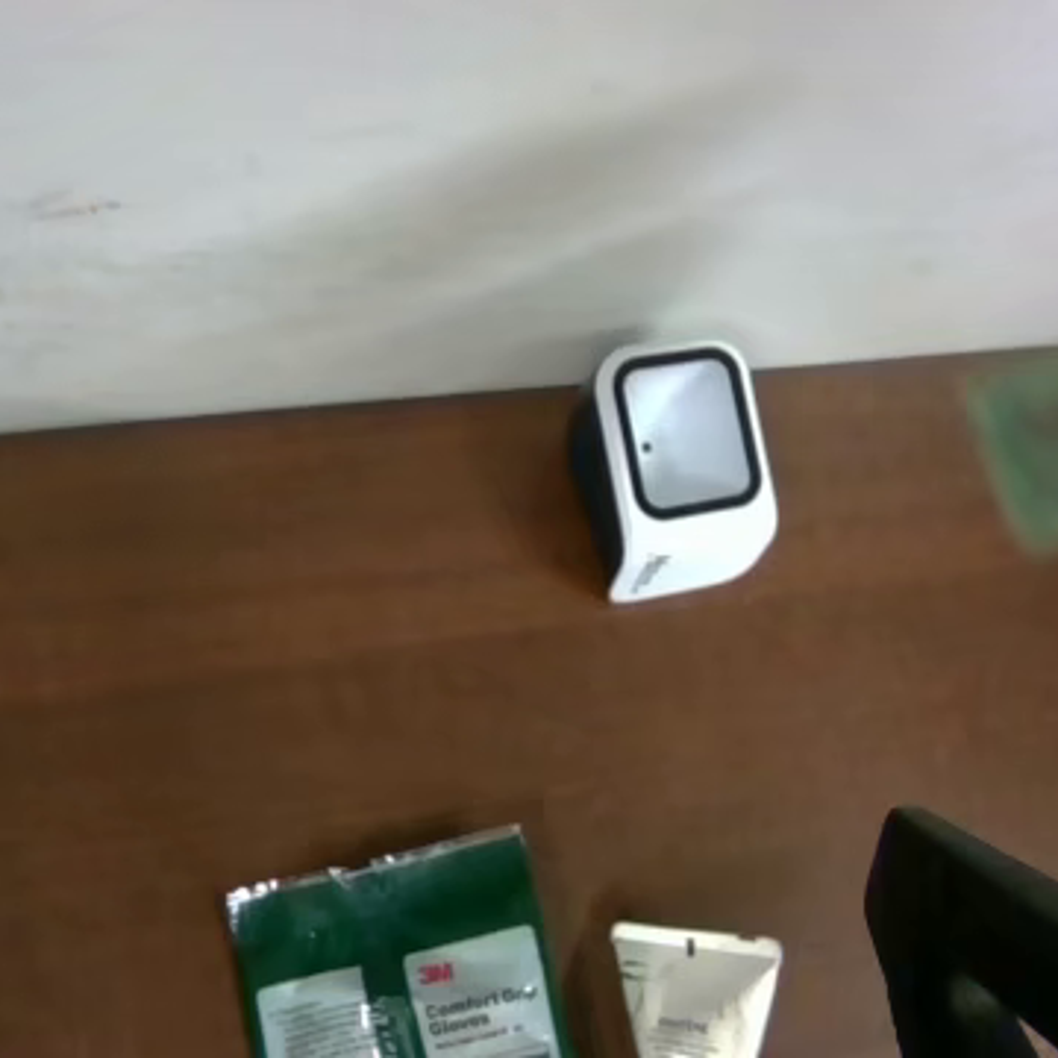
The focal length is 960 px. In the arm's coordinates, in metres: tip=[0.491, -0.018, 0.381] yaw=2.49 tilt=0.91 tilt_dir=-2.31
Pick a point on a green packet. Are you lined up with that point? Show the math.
Green packet: at (392, 953)
Spot straight below the gripper: (302, 960)
Gap right in the image ≈ 0.040 m
Gap up in the image ≈ 0.003 m
Image right, in the arm's axes = (cos(yaw), sin(yaw)) = (cos(2.49), sin(2.49)) = (-0.795, 0.606)
Image up, in the arm's axes = (-sin(yaw), cos(yaw)) = (-0.606, -0.795)
Move = gap right × image right + gap up × image up = 0.040 × (-0.795, 0.606) + 0.003 × (-0.606, -0.795) = (-0.034, 0.022) m
Target = tip + move = (0.491, -0.018) + (-0.034, 0.022) = (0.457, 0.004) m
Length of the move = √((-0.034)² + 0.022²) = 0.040 m
Lined up (within 0.02 m)? 0.040 ≥ 0.02, so no
